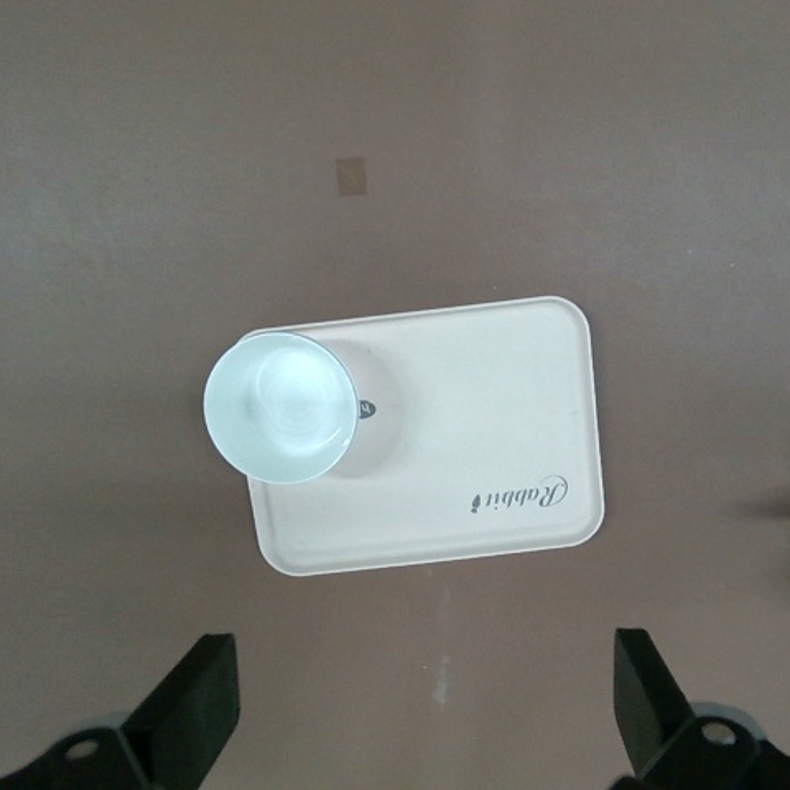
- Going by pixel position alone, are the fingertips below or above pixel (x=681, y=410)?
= below
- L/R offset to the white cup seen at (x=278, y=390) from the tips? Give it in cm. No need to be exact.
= left: 15
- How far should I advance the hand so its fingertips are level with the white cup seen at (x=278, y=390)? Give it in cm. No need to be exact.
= 37
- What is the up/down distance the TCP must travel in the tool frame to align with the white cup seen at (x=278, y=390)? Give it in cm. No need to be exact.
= up: 4
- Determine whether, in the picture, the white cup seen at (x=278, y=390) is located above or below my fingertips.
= above
